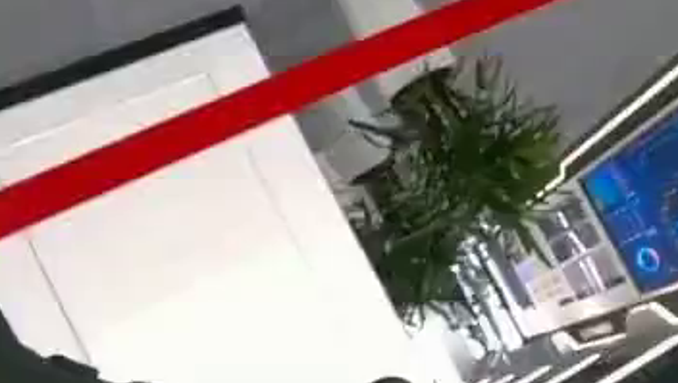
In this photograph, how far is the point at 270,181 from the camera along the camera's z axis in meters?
2.735

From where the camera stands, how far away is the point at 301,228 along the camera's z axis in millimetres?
2697

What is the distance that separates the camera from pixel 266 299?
2.585 m

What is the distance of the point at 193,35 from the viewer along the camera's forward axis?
2.772 metres

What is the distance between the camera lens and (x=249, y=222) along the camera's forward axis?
2675mm

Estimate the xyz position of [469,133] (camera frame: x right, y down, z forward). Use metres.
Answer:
(0.447, -0.196, 2.829)

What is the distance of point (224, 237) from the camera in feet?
8.665

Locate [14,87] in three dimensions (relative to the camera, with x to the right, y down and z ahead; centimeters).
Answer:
(-90.6, -29.0, 259.6)

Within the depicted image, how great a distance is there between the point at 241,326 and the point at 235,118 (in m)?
1.628

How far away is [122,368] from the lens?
246.4 centimetres

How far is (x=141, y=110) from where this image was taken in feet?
8.818

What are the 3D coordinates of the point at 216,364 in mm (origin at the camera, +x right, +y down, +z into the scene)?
(-346, 509, 2500)

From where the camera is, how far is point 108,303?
2519 mm
